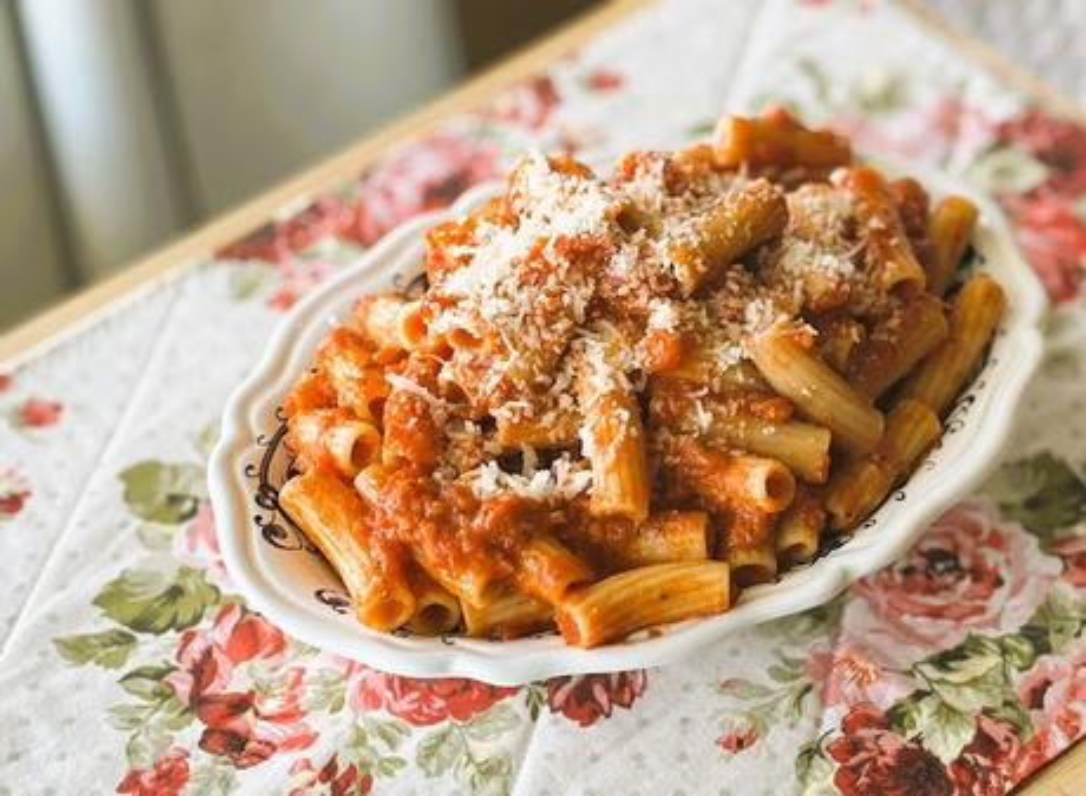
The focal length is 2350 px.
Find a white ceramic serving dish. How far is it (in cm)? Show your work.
Position in the image: (515, 662)
Endpoints: (218, 527), (1011, 421)
Apparent span = √((1011 − 218)² + (527 − 421)²) = 800 px
Real span ≈ 21.9 cm
Distance = focal length × real span / apparent span = 2350 × 21.9 / 800 = 64.3 cm
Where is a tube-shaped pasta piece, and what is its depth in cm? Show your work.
Position in the image: (643, 601)
Endpoints: (558, 622), (728, 579)
Apparent span = √((728 − 558)² + (622 − 579)²) = 175 px
Real span ≈ 4.6 cm
Distance = focal length × real span / apparent span = 2350 × 4.6 / 175 = 61.8 cm
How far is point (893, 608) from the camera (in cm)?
67.4
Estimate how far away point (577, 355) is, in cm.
64.3
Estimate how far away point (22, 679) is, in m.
0.672
